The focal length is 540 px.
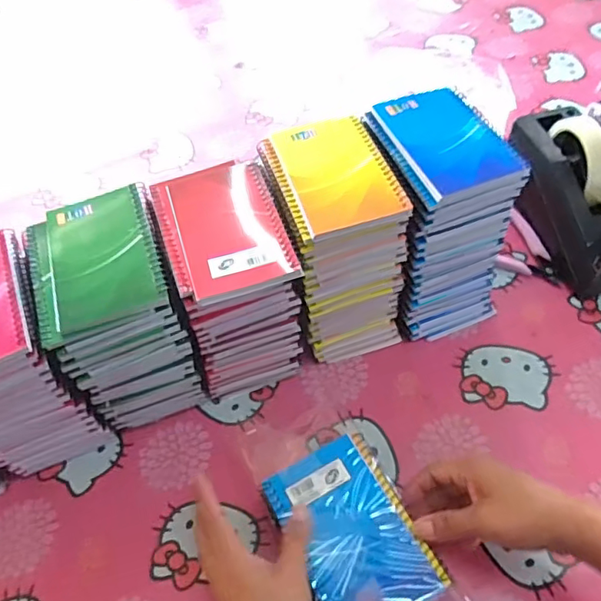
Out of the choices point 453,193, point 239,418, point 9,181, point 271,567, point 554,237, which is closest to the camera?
point 271,567

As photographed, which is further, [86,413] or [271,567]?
[86,413]

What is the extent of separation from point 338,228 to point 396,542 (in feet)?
0.787

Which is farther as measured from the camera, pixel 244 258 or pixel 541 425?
pixel 541 425

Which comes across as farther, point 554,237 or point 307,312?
point 554,237

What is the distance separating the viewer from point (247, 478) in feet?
1.623

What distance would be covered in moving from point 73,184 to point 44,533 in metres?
0.462

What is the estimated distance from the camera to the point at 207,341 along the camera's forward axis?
0.456 metres

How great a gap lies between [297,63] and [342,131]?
45.5 centimetres

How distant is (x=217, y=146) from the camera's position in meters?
0.779

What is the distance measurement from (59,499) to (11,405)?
12.3cm

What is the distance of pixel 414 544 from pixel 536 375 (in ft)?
0.732

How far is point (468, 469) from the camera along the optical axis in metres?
0.407

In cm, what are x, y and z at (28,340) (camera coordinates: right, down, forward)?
(-19.3, 2.9, 38.4)

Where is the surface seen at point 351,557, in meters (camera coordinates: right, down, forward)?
(0.037, 0.188, 0.396)

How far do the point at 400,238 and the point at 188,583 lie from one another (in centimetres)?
33.4

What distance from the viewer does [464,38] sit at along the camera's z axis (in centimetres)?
88.4

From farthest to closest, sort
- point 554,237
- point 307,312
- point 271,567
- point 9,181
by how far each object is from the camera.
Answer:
1. point 9,181
2. point 554,237
3. point 307,312
4. point 271,567

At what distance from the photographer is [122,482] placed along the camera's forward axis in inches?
19.70

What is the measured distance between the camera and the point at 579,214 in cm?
56.1

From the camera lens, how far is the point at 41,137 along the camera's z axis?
831 mm

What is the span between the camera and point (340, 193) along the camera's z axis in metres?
0.439

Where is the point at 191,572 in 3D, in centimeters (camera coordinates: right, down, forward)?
(-9.1, 22.7, 45.3)
